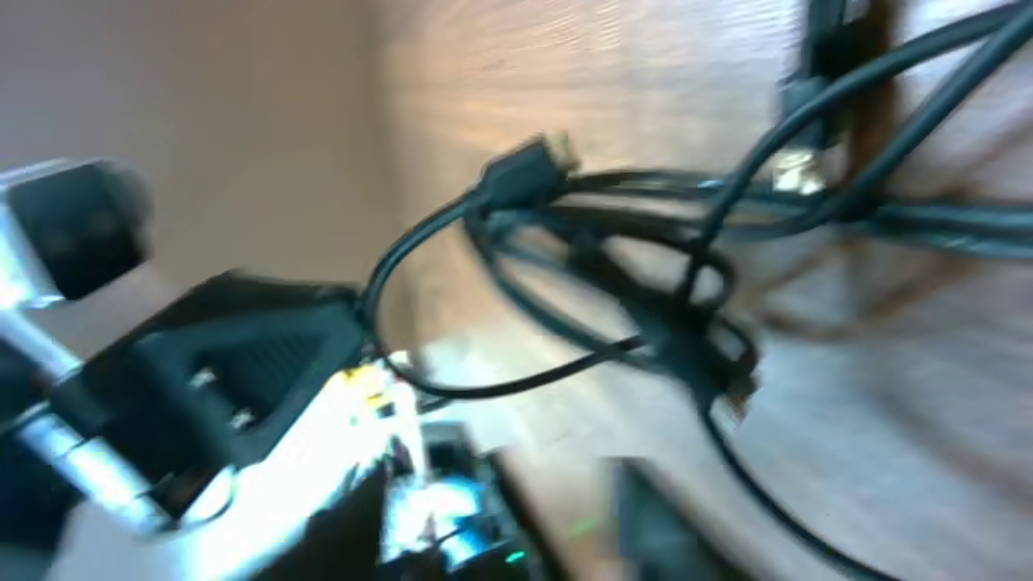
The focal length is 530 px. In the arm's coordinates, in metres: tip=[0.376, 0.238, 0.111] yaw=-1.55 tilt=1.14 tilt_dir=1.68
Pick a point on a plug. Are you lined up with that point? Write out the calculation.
Plug: at (525, 170)
Going straight down, the gripper lands at: (930, 327)
Offset right in the image: about -0.076 m
Offset up in the image: about 0.032 m
Image right, in the arm's axes = (cos(yaw), sin(yaw)) = (cos(-1.55), sin(-1.55)) = (0.021, -1.000)
Image up, in the arm's axes = (-sin(yaw), cos(yaw)) = (1.000, 0.021)
Move = offset right * image right + offset up * image up = -0.076 * (0.021, -1.000) + 0.032 * (1.000, 0.021) = (0.030, 0.077) m
New position = tip + move = (0.376, 0.238) + (0.030, 0.077) = (0.406, 0.315) m
Length of the move = sqrt(0.030^2 + 0.077^2) = 0.083 m
Lined up (within 0.02 m)? 0.083 >= 0.02, so no
